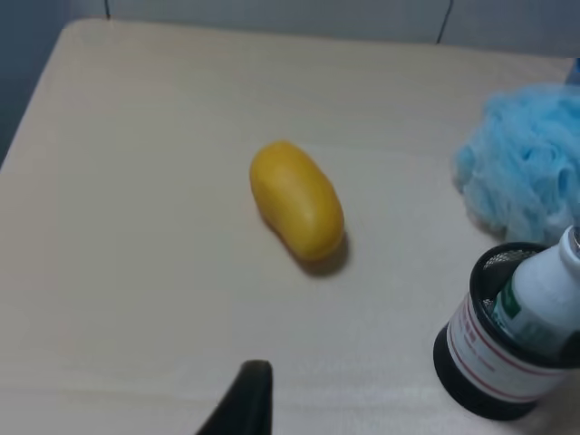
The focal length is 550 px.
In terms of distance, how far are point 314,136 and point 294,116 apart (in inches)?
1.31

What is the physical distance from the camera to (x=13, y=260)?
425mm

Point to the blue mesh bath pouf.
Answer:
[525, 159]

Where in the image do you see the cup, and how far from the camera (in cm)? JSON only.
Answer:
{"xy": [504, 350], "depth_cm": 32.5}

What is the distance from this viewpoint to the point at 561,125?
0.437 meters

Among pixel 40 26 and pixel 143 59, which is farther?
pixel 40 26

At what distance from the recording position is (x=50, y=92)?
0.544 meters

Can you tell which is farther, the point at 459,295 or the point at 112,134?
the point at 112,134

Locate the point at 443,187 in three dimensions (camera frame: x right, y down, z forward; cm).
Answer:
(14.1, -3.3, 52.2)

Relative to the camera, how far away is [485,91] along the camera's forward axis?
2.045 ft

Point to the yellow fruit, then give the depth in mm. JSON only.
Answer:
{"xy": [297, 200], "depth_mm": 425}

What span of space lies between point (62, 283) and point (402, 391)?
26.3 cm

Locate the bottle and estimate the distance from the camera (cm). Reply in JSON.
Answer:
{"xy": [542, 299], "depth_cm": 31.7}

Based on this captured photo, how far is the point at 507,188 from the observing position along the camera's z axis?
44.3 centimetres

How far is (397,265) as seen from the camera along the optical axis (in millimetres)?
459

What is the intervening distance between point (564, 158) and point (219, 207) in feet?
0.917

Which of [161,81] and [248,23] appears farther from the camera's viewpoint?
[248,23]

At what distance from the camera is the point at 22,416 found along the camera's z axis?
356 mm

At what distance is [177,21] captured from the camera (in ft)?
2.092

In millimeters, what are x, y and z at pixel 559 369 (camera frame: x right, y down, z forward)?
(149, 83, 312)

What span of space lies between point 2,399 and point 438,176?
40.3cm
